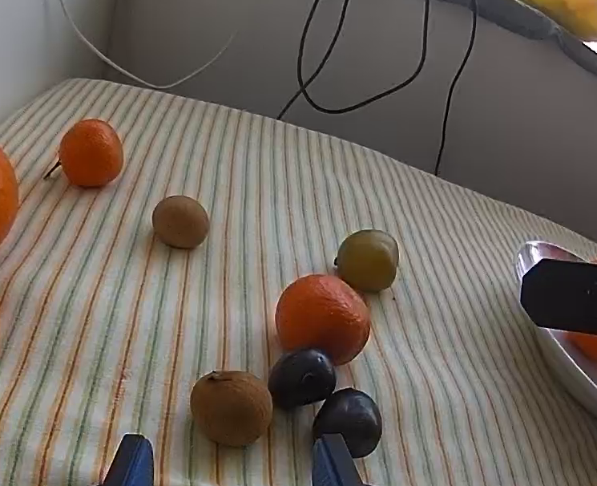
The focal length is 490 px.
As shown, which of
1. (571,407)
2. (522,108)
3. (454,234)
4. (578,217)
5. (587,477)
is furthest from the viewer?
(578,217)

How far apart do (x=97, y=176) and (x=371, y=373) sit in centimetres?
16.9

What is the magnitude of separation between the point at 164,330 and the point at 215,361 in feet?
0.079

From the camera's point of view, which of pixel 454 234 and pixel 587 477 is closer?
pixel 587 477

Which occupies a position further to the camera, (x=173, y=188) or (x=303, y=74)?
(x=303, y=74)

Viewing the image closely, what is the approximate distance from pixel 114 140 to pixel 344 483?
0.216m

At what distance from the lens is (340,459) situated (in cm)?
9.9

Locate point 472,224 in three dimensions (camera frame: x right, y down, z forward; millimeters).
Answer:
(138, -17, 375)

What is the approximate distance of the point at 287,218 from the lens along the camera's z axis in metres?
0.286

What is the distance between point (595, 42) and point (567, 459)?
560mm

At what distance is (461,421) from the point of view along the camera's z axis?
19.8cm

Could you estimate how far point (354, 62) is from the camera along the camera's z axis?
1.627ft

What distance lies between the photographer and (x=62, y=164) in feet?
0.781

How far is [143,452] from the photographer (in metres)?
0.100

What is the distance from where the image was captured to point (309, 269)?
0.833ft

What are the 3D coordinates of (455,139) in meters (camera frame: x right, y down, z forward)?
(0.187, -0.127, 0.560)

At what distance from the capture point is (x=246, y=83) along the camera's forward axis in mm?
499
